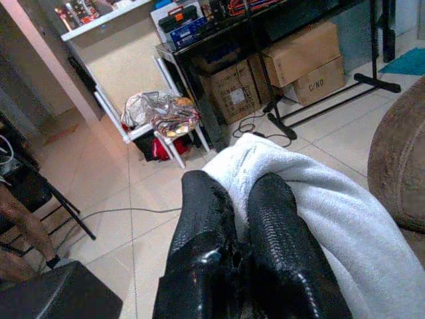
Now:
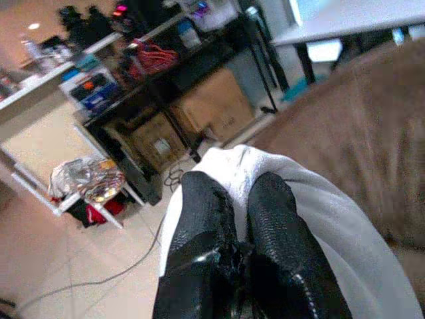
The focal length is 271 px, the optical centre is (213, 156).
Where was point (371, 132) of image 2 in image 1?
out of view
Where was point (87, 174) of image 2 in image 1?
[166, 106]
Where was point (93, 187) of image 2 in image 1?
[168, 120]
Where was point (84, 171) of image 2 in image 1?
[160, 104]
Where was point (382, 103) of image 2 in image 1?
out of view
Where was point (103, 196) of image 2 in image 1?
[174, 131]
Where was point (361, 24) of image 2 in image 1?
out of view
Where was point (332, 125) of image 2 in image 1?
out of view
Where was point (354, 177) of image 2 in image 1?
out of view
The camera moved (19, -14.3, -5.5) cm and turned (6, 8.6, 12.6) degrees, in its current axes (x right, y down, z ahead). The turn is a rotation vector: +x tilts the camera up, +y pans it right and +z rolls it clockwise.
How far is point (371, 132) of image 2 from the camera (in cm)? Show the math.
In image 1: out of view, so can't triangulate
Depth ~ 48.2 cm
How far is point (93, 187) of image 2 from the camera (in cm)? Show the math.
In image 1: (168, 120)
Lens distortion: small
With the camera's turn undone = (168, 120) rotated by (-6, -8.6, -12.6) degrees = (122, 163)
Disparity in x = 122 - 93 = 29 px
Pixels from centre = 122 - 213 = -91 px
Depth = (focal length * move right - pixels from centre * move ahead) / disparity = (271 * 19 - (-91) * (-5.5)) / 29 = (5149 - 500.5) / 29 = 4648.5 / 29 = 160.3 cm
